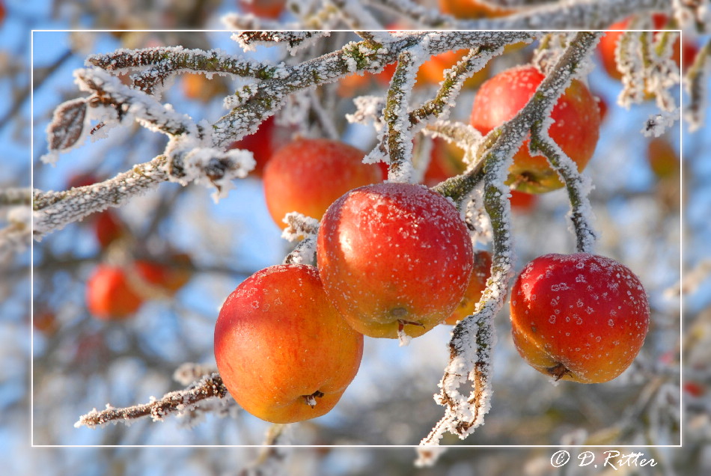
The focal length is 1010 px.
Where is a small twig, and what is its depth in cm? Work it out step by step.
Position in the image: (159, 406)
Edges: (75, 426), (225, 388)
Size in the image = √((225 - 75)² + (426 - 388)²) = 155 px
Real size ≈ 7.3 cm
Depth = focal length · real size / size in the image = 1010 · 7.3 / 155 = 47.6 cm
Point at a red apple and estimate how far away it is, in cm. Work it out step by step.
Position in the image: (285, 345)
Edges: (261, 270), (307, 418)
Size in the image = √((307 - 261)² + (418 - 270)²) = 155 px
Real size ≈ 6.9 cm
Depth = focal length · real size / size in the image = 1010 · 6.9 / 155 = 45.0 cm
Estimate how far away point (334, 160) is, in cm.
62.2
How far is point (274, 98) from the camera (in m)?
0.454
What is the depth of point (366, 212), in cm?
42.2
